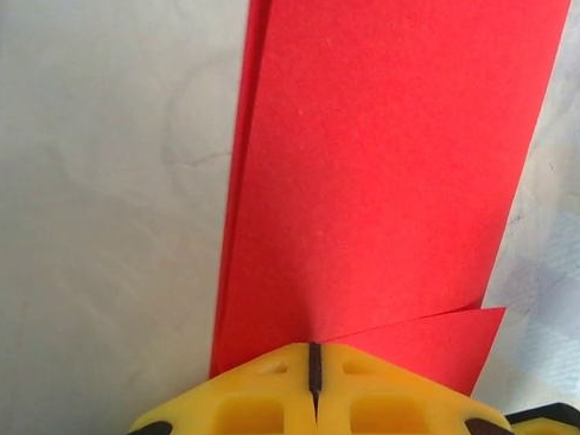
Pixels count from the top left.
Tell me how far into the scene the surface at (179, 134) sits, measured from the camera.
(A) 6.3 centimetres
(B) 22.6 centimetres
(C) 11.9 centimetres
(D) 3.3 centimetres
A

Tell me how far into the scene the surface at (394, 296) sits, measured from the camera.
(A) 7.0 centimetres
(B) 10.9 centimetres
B

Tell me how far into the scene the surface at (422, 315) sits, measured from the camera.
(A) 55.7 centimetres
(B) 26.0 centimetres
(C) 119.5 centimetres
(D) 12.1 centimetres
D

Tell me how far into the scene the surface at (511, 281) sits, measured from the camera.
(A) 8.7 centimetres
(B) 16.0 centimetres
B

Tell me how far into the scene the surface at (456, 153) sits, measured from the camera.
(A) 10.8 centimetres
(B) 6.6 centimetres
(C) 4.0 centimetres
A

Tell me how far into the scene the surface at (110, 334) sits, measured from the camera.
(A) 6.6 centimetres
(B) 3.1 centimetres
A

